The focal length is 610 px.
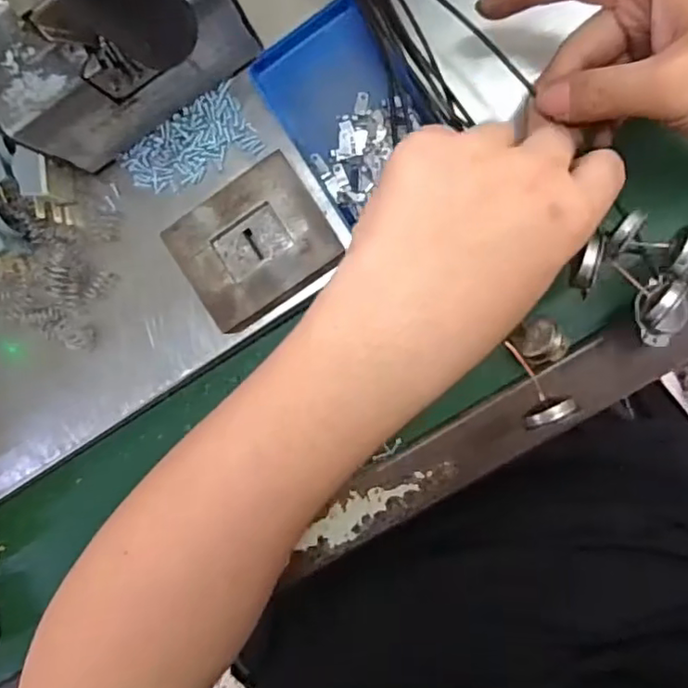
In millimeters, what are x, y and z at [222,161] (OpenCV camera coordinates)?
(-69, -102, 344)

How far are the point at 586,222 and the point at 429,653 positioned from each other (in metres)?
0.246

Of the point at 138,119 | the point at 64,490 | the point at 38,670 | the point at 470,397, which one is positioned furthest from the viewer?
the point at 64,490

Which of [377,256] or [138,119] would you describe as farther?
[138,119]

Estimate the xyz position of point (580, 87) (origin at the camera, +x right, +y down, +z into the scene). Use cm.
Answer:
(10.4, -11.2, 26.7)

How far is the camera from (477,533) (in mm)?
378

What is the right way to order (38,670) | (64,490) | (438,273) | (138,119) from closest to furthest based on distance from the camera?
(438,273) → (38,670) → (138,119) → (64,490)

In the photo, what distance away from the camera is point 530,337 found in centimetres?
32.7

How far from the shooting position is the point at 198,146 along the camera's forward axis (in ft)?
1.134

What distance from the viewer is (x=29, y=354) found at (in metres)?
0.366

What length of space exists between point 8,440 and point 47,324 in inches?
3.18

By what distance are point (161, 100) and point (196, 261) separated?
86 millimetres

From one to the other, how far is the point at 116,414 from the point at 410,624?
213mm

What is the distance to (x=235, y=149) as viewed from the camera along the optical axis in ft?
1.124

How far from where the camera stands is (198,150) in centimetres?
34.5

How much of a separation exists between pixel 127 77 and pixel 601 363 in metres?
0.289

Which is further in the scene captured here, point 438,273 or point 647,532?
point 647,532

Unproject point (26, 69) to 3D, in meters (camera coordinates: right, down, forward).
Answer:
(-0.143, -0.124, 0.276)

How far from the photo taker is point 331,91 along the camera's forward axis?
0.335m

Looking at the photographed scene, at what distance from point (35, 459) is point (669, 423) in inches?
17.15

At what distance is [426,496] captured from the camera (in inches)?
14.21

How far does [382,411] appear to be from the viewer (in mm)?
223

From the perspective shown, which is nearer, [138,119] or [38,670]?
[38,670]
